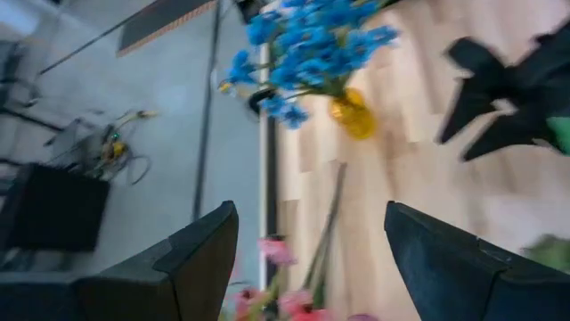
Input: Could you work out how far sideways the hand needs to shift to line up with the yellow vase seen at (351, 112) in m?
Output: 0.099 right
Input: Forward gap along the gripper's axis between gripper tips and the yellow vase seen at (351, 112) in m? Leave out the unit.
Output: 0.401
